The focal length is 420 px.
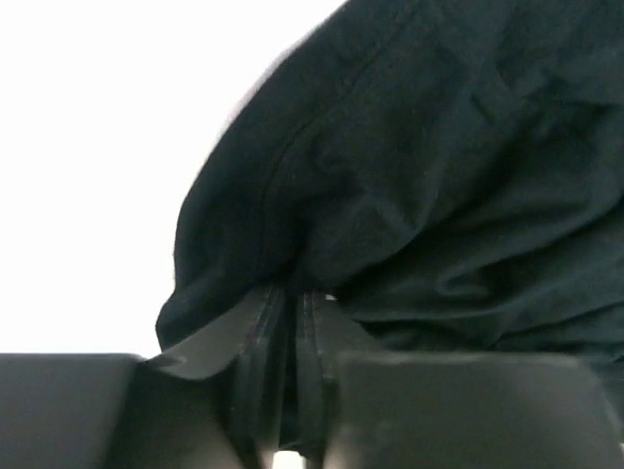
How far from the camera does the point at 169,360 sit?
2.82 inches

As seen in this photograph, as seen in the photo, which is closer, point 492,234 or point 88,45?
point 88,45

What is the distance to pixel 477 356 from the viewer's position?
0.034 m

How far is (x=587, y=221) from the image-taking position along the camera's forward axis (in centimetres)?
14.5

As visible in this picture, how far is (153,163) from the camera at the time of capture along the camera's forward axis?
113 mm

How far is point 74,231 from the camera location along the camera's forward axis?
0.391 feet

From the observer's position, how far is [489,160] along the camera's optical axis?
0.434 feet

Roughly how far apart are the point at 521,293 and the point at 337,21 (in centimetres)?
11.0

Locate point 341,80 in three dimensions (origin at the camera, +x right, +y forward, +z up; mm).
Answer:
(8, 108, 40)

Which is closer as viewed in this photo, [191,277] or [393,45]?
[393,45]

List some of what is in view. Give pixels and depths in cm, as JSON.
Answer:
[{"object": "black cloth", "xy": [451, 186], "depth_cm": 13.5}]

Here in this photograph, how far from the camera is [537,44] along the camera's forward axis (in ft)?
0.371

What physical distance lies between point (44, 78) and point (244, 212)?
5.9 cm

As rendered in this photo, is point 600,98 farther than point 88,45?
Yes

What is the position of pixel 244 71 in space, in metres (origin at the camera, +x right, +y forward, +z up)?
(-0.017, 0.105, 0.041)

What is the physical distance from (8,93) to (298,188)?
0.074m

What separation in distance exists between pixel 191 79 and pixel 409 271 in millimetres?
88

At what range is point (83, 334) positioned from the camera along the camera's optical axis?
0.143 meters
